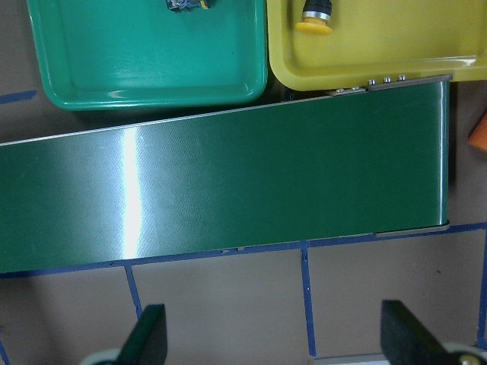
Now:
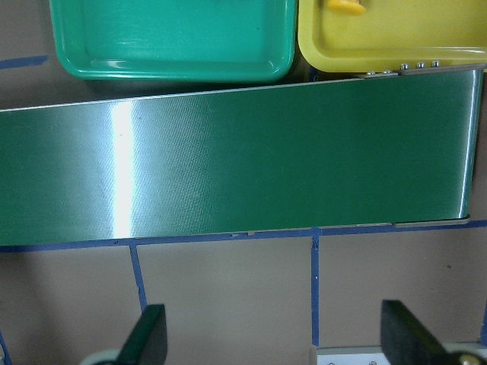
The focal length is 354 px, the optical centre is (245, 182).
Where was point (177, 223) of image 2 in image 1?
[165, 244]
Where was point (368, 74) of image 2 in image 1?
[337, 92]
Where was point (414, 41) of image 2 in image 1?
[384, 55]
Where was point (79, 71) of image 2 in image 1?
[66, 104]
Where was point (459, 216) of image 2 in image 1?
[439, 223]
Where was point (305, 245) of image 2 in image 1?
[294, 258]
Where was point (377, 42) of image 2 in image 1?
[348, 58]
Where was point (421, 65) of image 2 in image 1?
[387, 79]
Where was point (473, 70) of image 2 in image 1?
[440, 81]
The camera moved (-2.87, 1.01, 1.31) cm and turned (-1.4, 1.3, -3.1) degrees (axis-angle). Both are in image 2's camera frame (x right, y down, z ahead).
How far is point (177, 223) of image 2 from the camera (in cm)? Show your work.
Match in image 1: (165, 244)
Lens distortion: small
Without the rotation = (165, 244) rotated by (1.4, -1.3, 3.1) degrees = (154, 231)
Disparity in x = 154 - 177 = -23 px
Pixels from centre = 154 - 245 = -91 px
Depth = (focal length * move right - pixels from centre * move ahead) / disparity = (354 * (-2.87) - (-91) * 1.31) / (-23) = (-1015.98 - (-119.21)) / (-23) = -896.77 / (-23) = 39.0 cm
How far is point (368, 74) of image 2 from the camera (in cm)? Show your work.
Match in image 1: (337, 92)
Lens distortion: small
Without the rotation = (337, 92) rotated by (1.4, -1.3, 3.1) degrees = (334, 88)
Disparity in x = 334 - 368 = -34 px
Pixels from centre = 334 - 245 = 89 px
Depth = (focal length * move right - pixels from centre * move ahead) / disparity = (354 * (-2.87) - 89 * 1.31) / (-34) = (-1015.98 - 116.59) / (-34) = -1132.57 / (-34) = 33.3 cm
